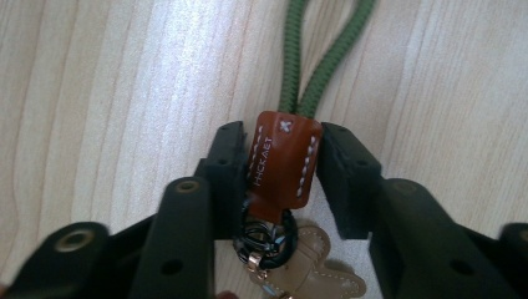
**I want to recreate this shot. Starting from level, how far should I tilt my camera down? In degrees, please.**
84

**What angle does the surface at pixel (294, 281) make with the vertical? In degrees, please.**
87

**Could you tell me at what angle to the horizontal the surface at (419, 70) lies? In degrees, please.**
0

